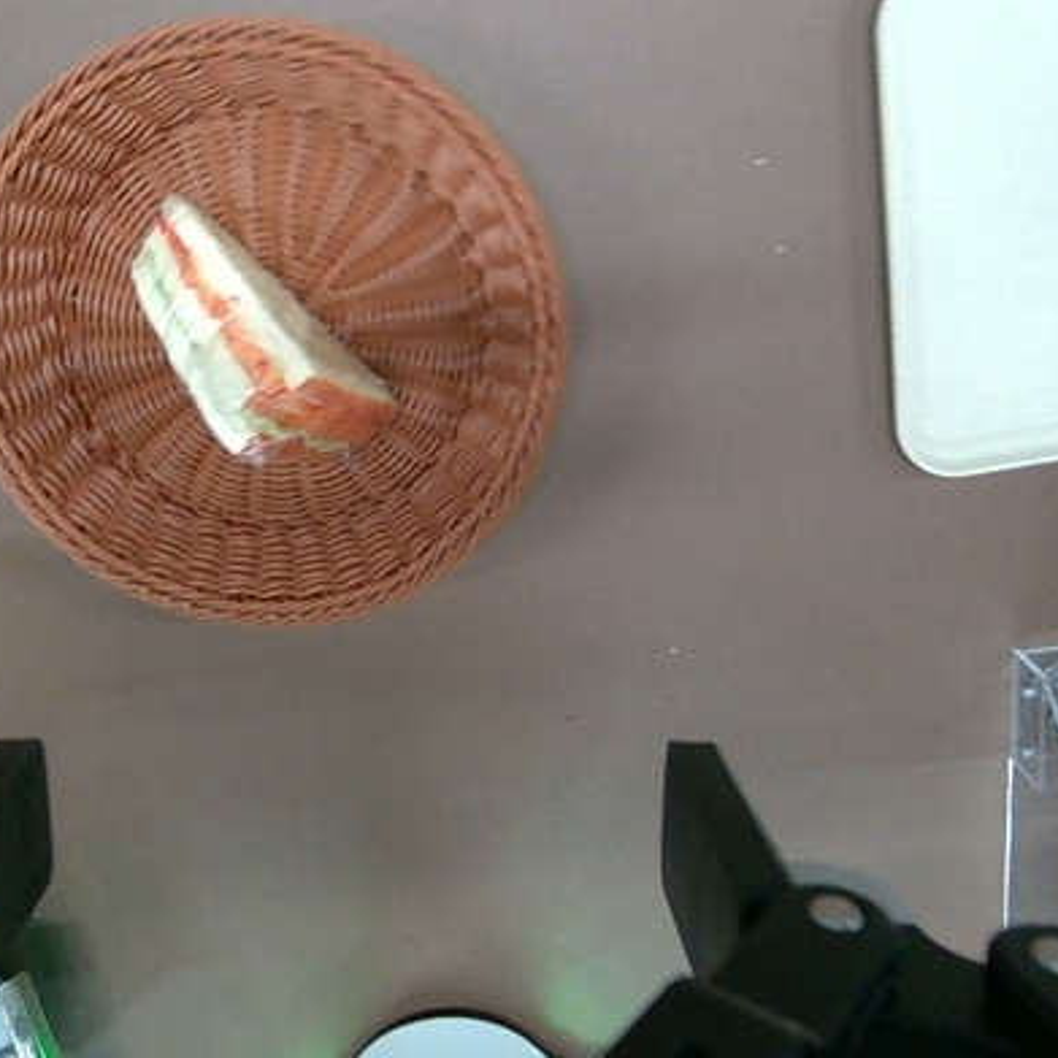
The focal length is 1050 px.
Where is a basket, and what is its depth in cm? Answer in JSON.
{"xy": [355, 177], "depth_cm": 51.4}
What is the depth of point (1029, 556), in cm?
58.5
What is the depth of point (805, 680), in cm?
60.9
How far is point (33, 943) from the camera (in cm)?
66.8
